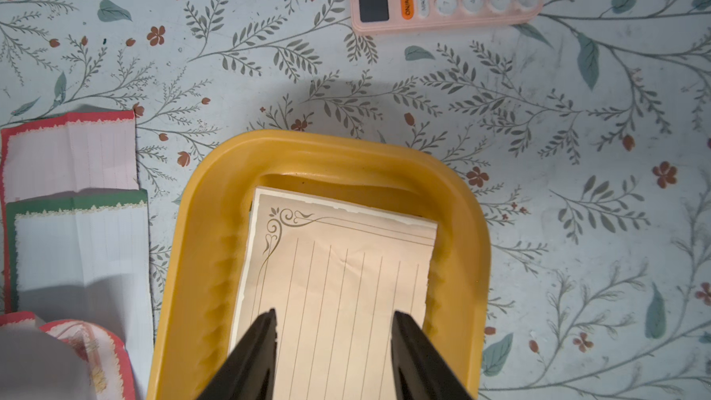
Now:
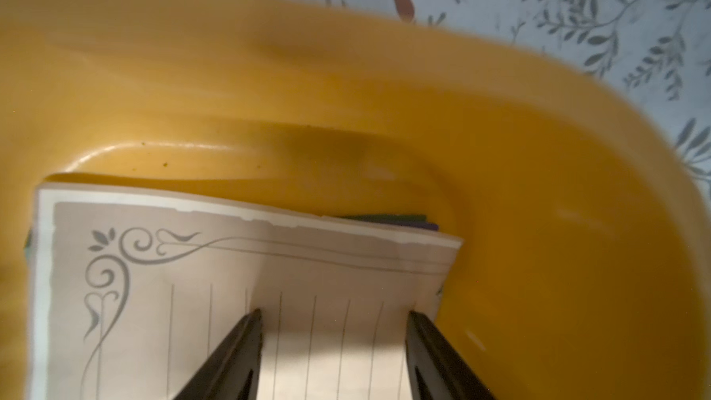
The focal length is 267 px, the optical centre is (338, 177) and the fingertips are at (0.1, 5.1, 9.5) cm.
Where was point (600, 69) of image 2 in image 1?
[521, 147]
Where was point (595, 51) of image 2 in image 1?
[516, 137]
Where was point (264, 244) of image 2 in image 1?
[341, 221]
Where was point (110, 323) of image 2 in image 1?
[272, 249]
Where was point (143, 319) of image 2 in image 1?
[287, 252]
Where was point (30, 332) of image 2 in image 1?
[246, 245]
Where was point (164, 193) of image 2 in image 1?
[301, 194]
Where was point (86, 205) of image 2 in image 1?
[270, 196]
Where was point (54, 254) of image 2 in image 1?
[257, 215]
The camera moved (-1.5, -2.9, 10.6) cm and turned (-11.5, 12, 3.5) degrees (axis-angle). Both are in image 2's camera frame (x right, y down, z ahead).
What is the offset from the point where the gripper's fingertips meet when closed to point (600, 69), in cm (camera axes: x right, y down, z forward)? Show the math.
Same point in image 1: (521, 147)
Lens distortion: small
With the camera's turn undone = (521, 147) rotated by (11.5, -12, -3.5) degrees = (451, 88)
Shift in x = 451 - 600 = -149 px
Pixels from centre = 451 - 338 = 113 px
Depth = (focal length * move right - pixels from centre * move ahead) / shift = (267 * (-1.5) - 113 * 10.6) / (-149) = (-400.5 - 1197.8) / (-149) = -1598.3 / (-149) = 10.7 cm
Right of the camera: about 10.6 cm
Down from the camera: about -4.0 cm
From the fingertips = (right, down, depth) - fingertips = (10.6, -4.0, 10.7) - (0.1, 5.1, 9.5) = (10.5, -9.1, 1.2) cm
Between the fingers? no
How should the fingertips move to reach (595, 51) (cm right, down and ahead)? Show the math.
Same point in image 1: (516, 137)
Lens distortion: small
With the camera's turn undone = (516, 137) rotated by (11.5, -12, -3.5) degrees = (447, 78)
Shift in x = 447 - 595 = -148 px
Pixels from centre = 447 - 338 = 109 px
Depth = (focal length * move right - pixels from centre * move ahead) / shift = (267 * (-1.5) - 109 * 10.6) / (-148) = (-400.5 - 1155.4) / (-148) = -1555.9 / (-148) = 10.5 cm
Right of the camera: about 10.2 cm
Down from the camera: about -4.6 cm
From the fingertips = (right, down, depth) - fingertips = (10.2, -4.6, 10.5) - (0.1, 5.1, 9.5) = (10.1, -9.7, 1.0) cm
Between the fingers? no
